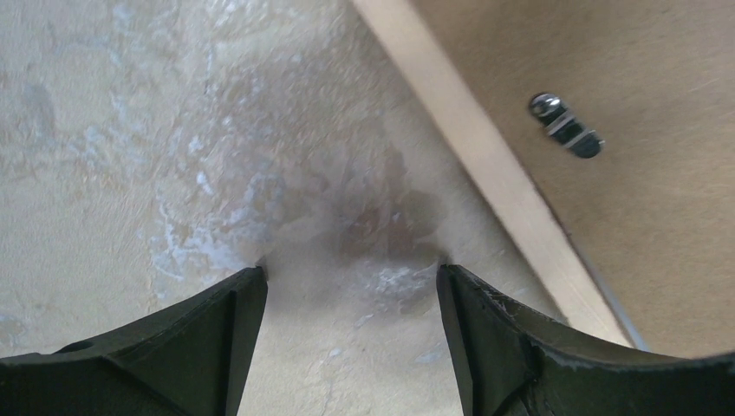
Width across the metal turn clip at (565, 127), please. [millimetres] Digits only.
10

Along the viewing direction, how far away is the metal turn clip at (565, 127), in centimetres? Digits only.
12.5

